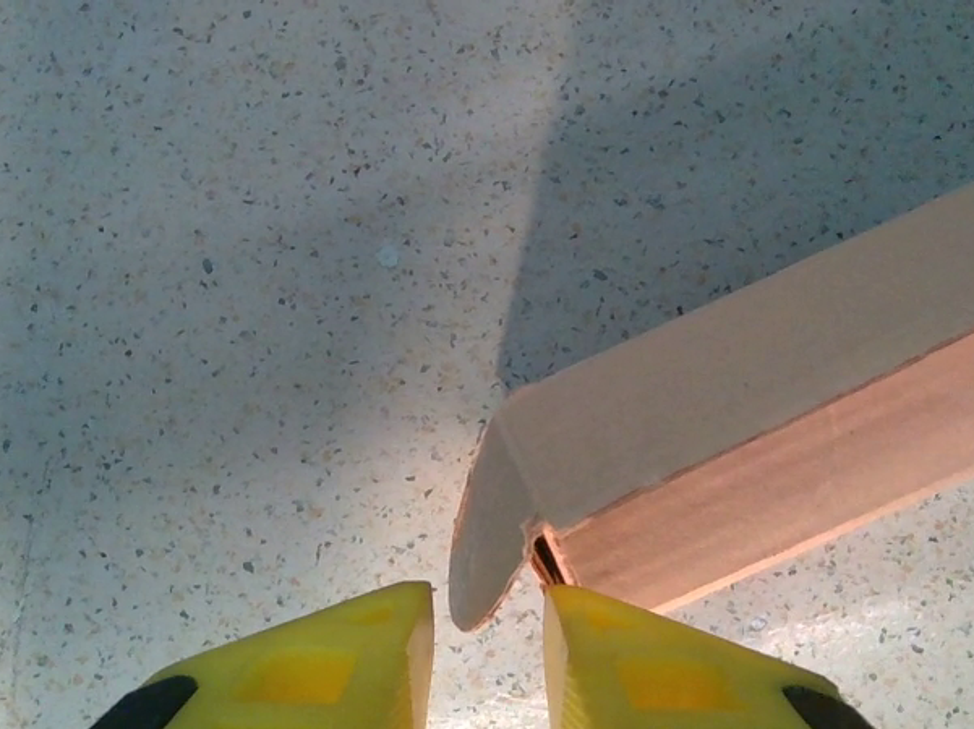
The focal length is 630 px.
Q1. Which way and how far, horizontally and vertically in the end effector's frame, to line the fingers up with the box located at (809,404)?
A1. 5.1 centimeters to the right and 2.5 centimeters up

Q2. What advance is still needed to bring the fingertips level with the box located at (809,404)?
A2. Approx. 2.1 centimeters

